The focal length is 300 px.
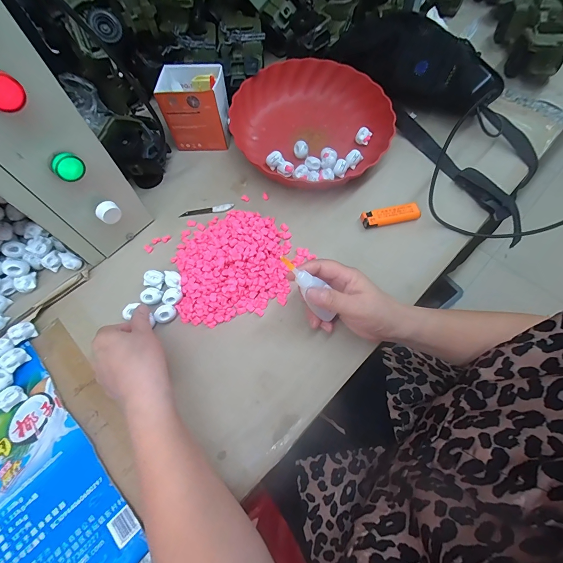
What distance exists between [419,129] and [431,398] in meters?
0.412

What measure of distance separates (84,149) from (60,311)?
210mm

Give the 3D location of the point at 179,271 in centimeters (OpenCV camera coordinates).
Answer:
(-13.6, -1.4, 40.2)

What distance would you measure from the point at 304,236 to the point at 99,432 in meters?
0.336

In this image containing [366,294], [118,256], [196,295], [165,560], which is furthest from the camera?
[118,256]

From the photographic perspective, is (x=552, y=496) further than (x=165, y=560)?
No

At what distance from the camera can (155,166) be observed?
1.455ft

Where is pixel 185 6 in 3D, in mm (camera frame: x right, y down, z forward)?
(-153, -437, 477)

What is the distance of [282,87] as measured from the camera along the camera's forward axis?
0.513 metres

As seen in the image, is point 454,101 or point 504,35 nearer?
point 454,101

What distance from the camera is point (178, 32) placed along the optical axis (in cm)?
49.6

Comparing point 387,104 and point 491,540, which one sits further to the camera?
point 387,104

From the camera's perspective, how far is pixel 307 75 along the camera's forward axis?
508 mm

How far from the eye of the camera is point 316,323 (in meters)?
0.341

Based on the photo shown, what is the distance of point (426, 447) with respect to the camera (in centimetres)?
26.4

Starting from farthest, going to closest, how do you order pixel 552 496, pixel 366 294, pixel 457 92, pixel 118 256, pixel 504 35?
pixel 504 35 > pixel 457 92 > pixel 118 256 > pixel 366 294 > pixel 552 496

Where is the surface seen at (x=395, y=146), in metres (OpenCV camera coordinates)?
(0.179, -0.211, 0.471)

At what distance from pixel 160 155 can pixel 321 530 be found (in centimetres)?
56.0

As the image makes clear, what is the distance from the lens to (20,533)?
0.950ft

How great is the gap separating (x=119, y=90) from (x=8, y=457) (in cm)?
56.4

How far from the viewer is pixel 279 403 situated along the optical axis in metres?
0.338

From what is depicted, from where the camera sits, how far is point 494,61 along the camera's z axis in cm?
62.9

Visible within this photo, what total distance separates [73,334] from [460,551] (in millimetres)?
431
